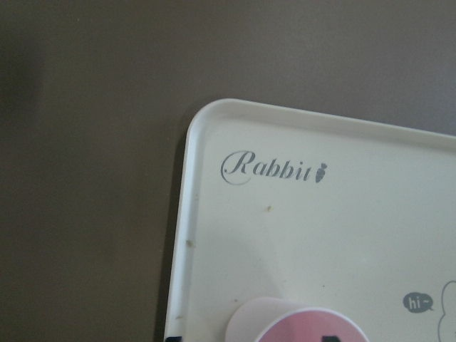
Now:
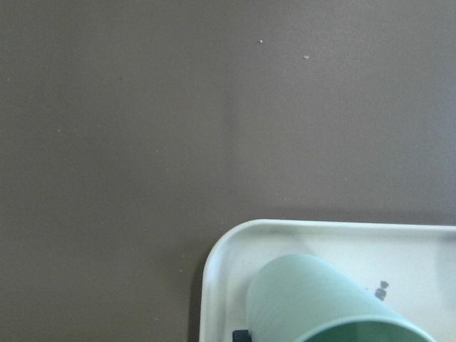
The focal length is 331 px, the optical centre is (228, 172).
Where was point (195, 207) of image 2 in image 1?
[182, 93]
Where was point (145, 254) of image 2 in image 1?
[140, 123]
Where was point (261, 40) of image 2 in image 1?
out of view
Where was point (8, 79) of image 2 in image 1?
out of view
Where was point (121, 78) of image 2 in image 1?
out of view
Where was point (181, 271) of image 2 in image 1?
[168, 139]
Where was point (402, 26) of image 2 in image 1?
out of view
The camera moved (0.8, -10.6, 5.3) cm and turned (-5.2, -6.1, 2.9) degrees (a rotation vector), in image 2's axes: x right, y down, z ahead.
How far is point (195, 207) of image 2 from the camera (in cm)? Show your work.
Match in image 1: (182, 93)
Lens distortion: small
Without the rotation = (182, 93) rotated by (5.2, 6.1, -2.9) degrees = (212, 63)
Disparity in y = 63 − 207 = -144 px
Pixels from centre = 63 − 172 = -109 px
Depth = (focal length × move down − pixels from centre × move ahead) ÷ disparity = (331 × (-10.6) − (-109) × 5.3) ÷ (-144) = (-3508.6 − (-577.7)) ÷ (-144) = -2930.9 ÷ (-144) = 20.4 cm
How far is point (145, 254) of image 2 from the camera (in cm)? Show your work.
Match in image 1: (140, 123)
Lens distortion: small
Without the rotation = (140, 123) rotated by (5.2, 6.1, -2.9) degrees = (173, 97)
Disparity in y = 97 − 254 = -157 px
Pixels from centre = 97 − 172 = -75 px
Depth = (focal length × move down − pixels from centre × move ahead) ÷ disparity = (331 × (-10.6) − (-75) × 5.3) ÷ (-157) = (-3508.6 − (-397.5)) ÷ (-157) = -3111.1 ÷ (-157) = 19.8 cm
